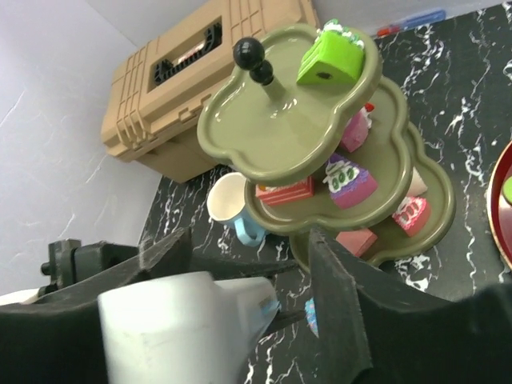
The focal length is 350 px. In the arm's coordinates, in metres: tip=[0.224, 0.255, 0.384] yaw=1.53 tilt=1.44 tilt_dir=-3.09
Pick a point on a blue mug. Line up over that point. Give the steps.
Blue mug: pixel (226, 208)
Spot straight below the gripper: (431, 338)
Offset right in the image ≈ -0.229 m
Offset up in the image ≈ 0.196 m
Image right, in the arm's axes = (cos(yaw), sin(yaw)) = (cos(1.53), sin(1.53)) = (0.041, 0.999)
Image up, in the arm's axes = (-sin(yaw), cos(yaw)) = (-0.999, 0.041)
Move = offset right · image right + offset up · image up = -0.229 · (0.041, 0.999) + 0.196 · (-0.999, 0.041) = (-0.205, -0.221) m
New position = tip + move = (0.224, 0.255) + (-0.205, -0.221) = (0.019, 0.034) m
Length of the move = √((-0.205)² + (-0.221)²) = 0.301 m
Lined up before moving (within 0.02 m)? 0.301 ≥ 0.02, so no
